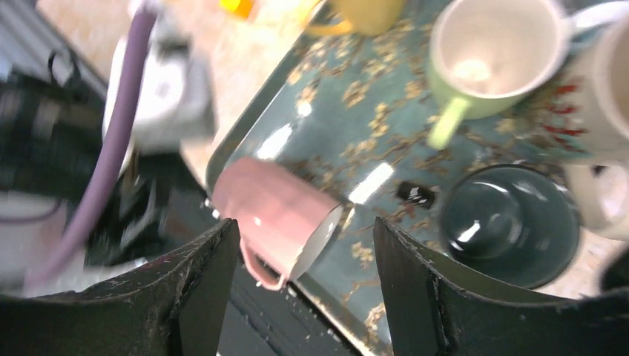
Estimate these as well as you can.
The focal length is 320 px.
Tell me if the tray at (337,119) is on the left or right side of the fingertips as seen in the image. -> Right
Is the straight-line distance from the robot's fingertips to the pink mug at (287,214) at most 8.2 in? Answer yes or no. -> Yes
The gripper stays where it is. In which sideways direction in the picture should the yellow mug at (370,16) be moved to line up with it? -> Left
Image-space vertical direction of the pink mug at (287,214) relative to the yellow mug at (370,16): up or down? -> Down
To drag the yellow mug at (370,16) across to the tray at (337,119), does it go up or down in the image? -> Down
